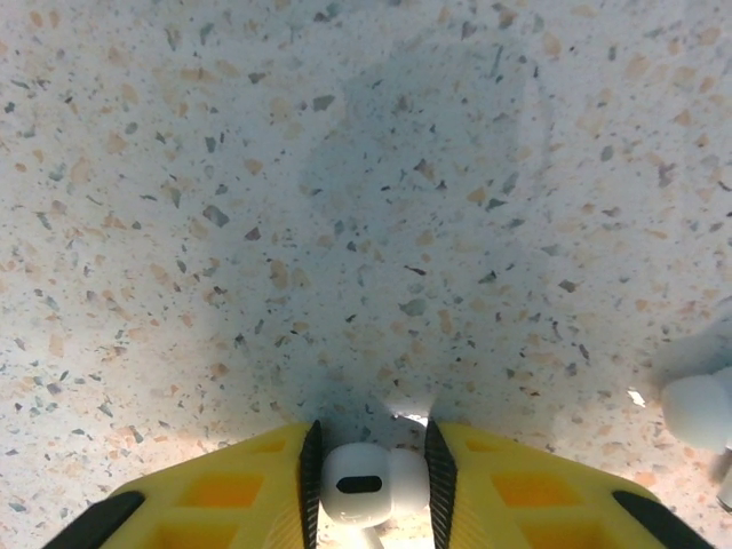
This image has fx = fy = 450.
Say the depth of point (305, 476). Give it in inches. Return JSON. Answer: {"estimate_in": 3.0}
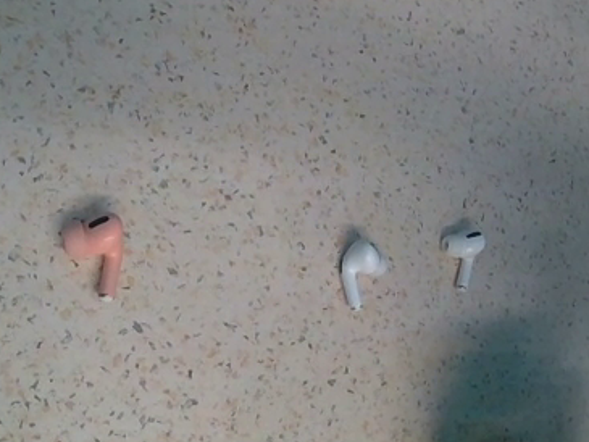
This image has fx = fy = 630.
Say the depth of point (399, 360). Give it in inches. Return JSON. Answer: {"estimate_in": 12.3}
